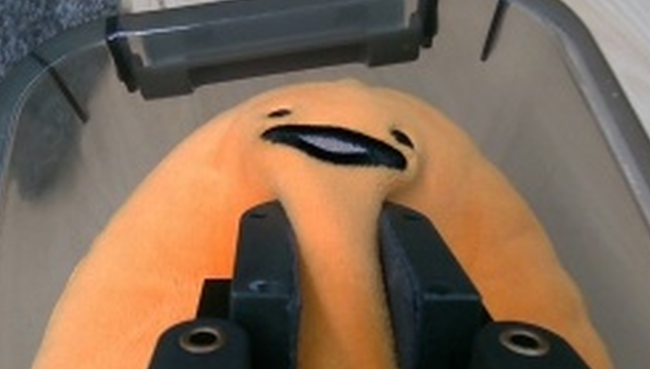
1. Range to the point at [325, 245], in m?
0.098 metres
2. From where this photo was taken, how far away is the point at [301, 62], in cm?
18.3 centimetres
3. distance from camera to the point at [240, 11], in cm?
16.9 centimetres
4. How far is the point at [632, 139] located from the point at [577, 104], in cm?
1.7 centimetres
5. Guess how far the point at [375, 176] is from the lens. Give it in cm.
12.5 centimetres
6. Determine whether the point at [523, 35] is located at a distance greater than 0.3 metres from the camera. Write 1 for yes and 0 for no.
0
